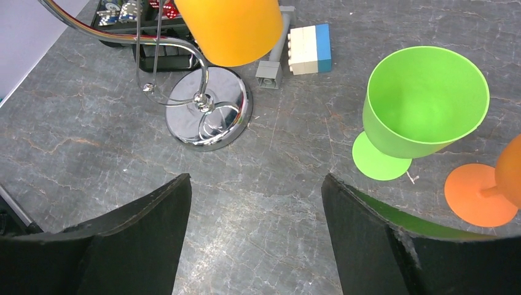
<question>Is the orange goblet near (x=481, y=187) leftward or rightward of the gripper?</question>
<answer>right</answer>
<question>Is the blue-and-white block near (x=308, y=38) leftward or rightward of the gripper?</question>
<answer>right</answer>
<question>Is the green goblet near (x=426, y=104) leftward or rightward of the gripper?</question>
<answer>right</answer>
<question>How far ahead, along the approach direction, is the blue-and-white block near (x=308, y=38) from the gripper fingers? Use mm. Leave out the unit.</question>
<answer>298</answer>
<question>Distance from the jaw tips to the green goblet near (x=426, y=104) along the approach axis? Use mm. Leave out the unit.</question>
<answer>117</answer>
